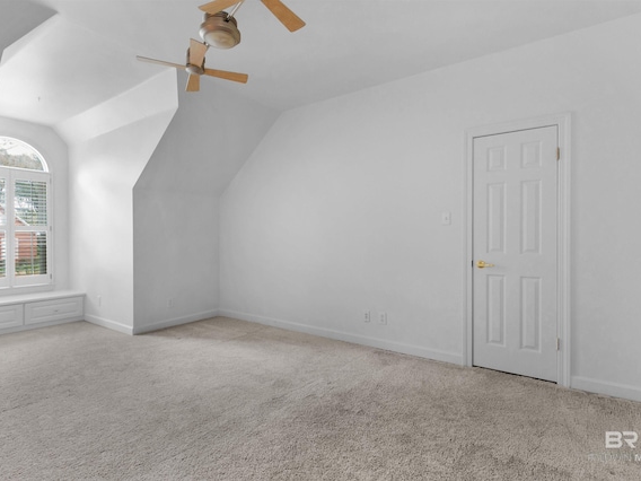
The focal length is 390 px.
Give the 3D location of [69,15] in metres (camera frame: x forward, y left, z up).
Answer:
(2.81, 1.83, 1.64)

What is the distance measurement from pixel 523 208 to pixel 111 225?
15.4ft

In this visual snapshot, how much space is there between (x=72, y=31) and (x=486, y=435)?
412 cm

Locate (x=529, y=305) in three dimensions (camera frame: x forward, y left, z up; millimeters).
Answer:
(3236, -1748, -542)

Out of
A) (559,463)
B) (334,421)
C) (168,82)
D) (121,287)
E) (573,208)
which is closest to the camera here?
(559,463)

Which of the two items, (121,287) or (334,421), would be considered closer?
(334,421)

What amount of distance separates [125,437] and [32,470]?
0.46m

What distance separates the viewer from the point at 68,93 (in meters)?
4.28

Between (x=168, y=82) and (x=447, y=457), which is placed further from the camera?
(x=168, y=82)

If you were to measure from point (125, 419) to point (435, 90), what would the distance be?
3.71m

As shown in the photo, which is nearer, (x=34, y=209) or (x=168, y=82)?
(x=168, y=82)

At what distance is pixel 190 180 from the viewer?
16.4 feet

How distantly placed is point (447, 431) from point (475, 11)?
2824mm

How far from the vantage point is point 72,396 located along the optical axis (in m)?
2.89

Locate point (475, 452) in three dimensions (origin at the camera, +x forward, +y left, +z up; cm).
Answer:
(216, -87, -118)

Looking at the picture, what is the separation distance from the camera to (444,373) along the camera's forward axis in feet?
11.0

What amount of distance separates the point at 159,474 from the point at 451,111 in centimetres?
355

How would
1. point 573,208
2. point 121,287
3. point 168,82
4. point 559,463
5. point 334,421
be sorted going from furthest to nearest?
point 121,287
point 168,82
point 573,208
point 334,421
point 559,463

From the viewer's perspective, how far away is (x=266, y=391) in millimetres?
2999

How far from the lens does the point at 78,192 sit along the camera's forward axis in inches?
216

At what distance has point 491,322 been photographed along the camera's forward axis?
3.43 m

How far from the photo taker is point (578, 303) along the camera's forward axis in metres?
3.02

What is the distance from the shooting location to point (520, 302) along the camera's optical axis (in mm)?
3280
